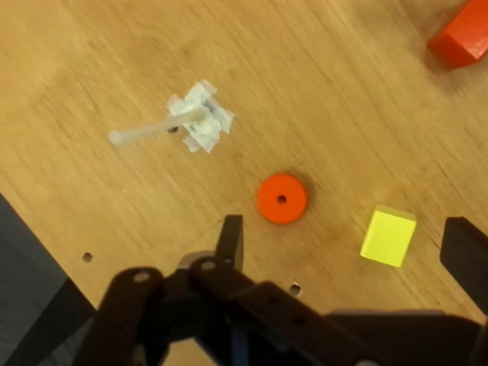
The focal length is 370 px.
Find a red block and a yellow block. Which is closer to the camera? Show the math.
Red block: at (474, 33), depth ≈ 21.8 cm
Yellow block: at (388, 236), depth ≈ 25.0 cm
Compare the depths: 21.8 < 25.0
Closer to the camera: red block
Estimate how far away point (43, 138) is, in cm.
29.6
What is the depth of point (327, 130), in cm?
27.0
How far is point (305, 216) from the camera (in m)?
0.283
